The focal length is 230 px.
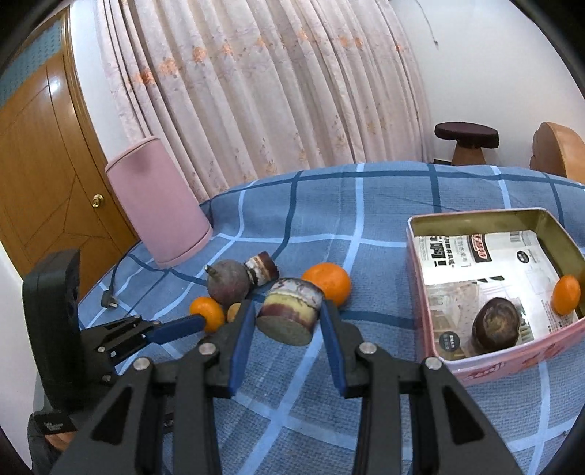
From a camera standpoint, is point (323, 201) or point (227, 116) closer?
point (323, 201)

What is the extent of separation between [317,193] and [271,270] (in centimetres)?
14.4

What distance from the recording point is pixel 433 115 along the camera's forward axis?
5.456ft

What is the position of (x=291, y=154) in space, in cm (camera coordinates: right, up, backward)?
(3.1, 52.9, -116.4)

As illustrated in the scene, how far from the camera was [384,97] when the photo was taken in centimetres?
136.7

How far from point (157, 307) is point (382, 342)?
29.3cm

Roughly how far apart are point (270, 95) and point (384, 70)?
1.185 metres

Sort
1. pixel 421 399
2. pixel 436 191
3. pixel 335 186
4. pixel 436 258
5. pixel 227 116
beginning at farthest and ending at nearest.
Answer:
pixel 227 116
pixel 335 186
pixel 436 191
pixel 436 258
pixel 421 399

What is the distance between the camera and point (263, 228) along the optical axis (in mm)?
356

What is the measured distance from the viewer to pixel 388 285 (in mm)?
198

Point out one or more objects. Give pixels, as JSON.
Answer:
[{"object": "brown fruit", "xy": [495, 325]}, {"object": "tin", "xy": [486, 369]}]

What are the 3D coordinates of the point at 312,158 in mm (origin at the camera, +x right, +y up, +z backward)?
(161, 542, -1244)

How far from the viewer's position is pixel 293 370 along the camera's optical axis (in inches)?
6.32

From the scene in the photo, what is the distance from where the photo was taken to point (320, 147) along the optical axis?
123.7 centimetres

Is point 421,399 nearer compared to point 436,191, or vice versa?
point 421,399

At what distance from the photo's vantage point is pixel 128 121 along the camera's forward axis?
0.641m

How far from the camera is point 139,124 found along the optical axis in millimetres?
678

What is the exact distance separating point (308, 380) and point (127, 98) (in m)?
1.091
